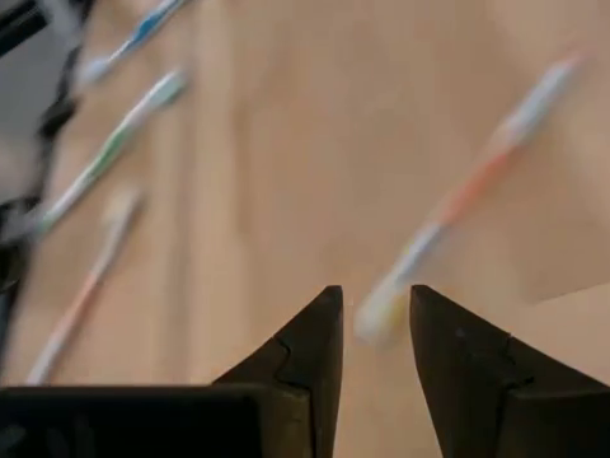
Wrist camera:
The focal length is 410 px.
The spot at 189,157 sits 34cm from the camera.
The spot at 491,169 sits 21cm from the camera.
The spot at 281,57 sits 34cm from the camera.
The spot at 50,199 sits 42cm from the camera.
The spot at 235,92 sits 35cm from the camera.
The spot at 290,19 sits 36cm from the camera.
